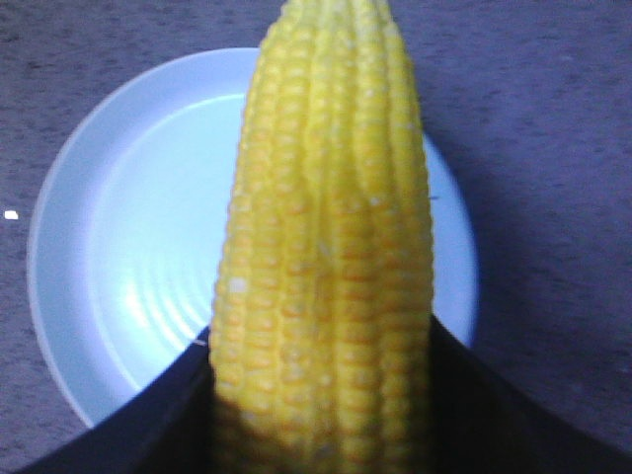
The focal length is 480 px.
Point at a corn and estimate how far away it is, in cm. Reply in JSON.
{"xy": [319, 341], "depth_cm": 8.2}
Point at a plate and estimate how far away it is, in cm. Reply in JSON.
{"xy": [125, 237], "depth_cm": 22.5}
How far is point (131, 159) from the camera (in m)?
0.228
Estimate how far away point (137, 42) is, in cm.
24.6
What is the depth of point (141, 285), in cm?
22.1
